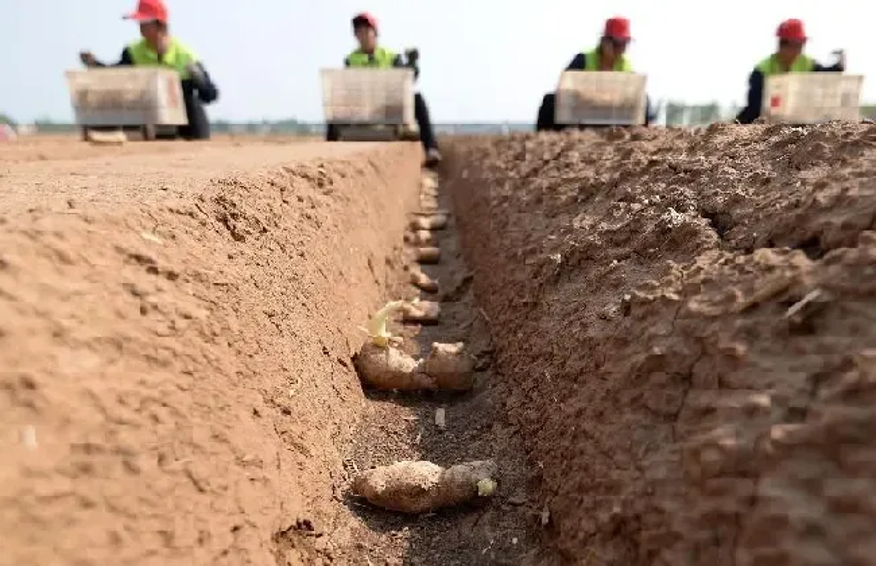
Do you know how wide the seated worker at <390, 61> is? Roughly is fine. 0.6 metres.
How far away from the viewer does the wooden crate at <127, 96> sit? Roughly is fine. 4.0 metres.
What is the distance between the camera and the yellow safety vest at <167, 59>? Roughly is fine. 4.1 metres.
